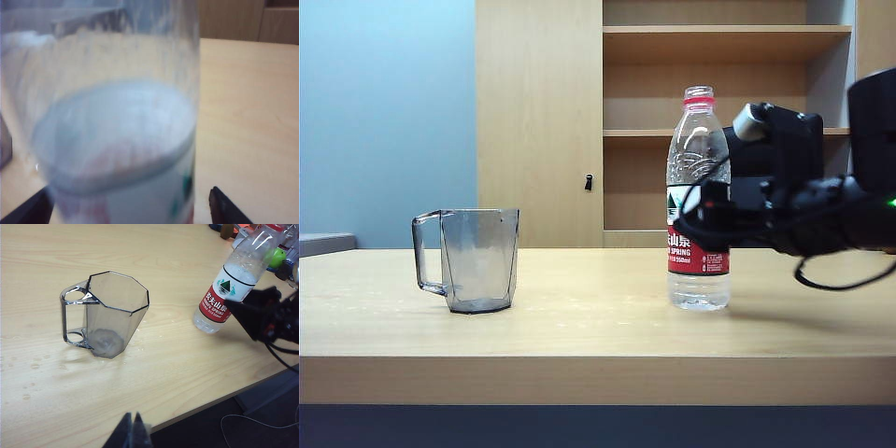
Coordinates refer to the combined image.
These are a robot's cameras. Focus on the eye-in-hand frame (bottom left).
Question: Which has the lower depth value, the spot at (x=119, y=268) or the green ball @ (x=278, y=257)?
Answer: The spot at (x=119, y=268).

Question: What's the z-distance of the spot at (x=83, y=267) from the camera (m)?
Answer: 0.444 meters.

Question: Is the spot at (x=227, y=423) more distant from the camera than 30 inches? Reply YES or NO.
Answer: YES.

